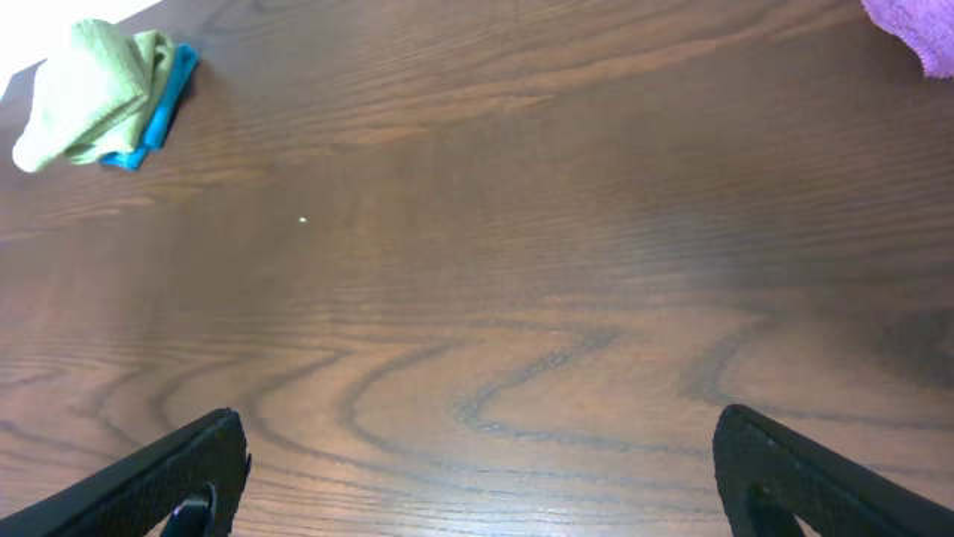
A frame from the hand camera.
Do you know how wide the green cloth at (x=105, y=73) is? Best guess: 5.4 in.
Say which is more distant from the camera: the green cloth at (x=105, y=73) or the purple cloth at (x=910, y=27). I think the green cloth.
